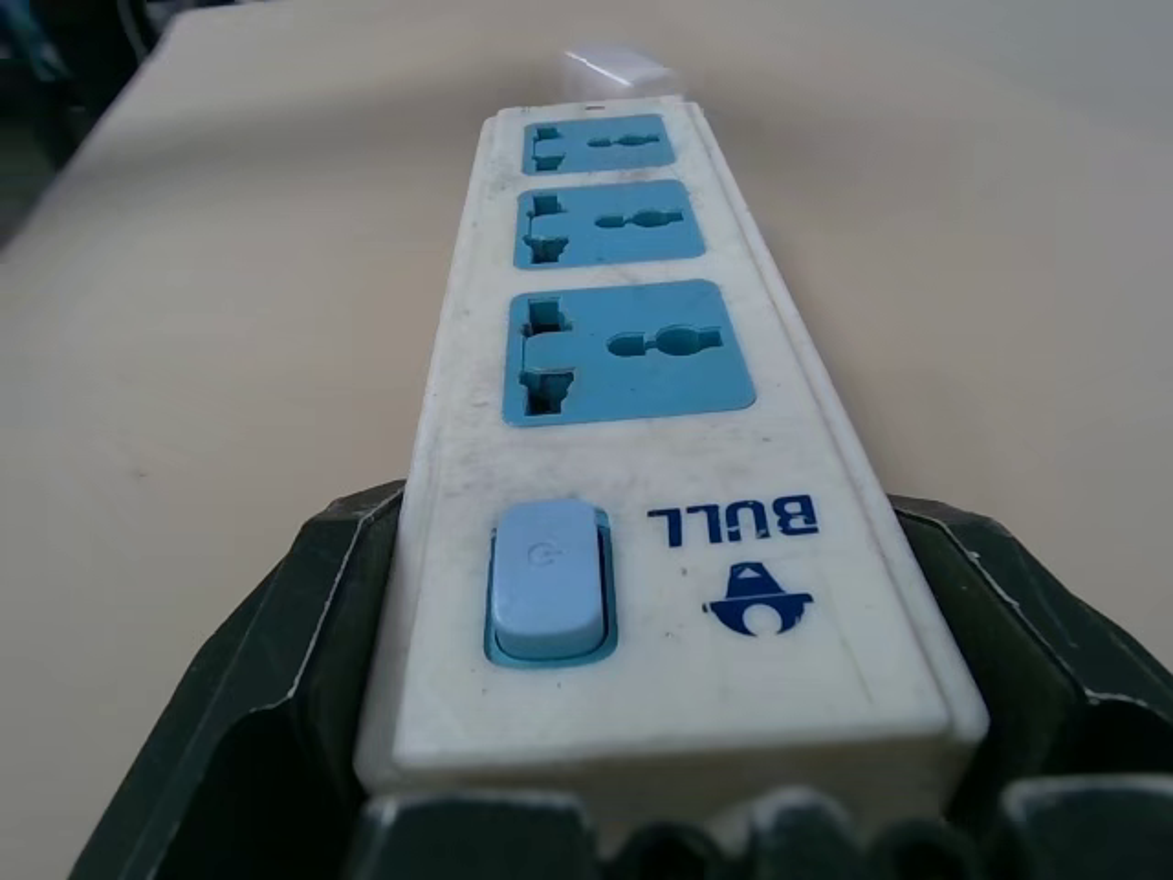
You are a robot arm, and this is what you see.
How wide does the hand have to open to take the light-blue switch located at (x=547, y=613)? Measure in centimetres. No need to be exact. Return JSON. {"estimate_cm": 1}
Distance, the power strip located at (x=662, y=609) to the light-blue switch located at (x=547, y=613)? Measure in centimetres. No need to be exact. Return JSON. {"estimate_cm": 1}
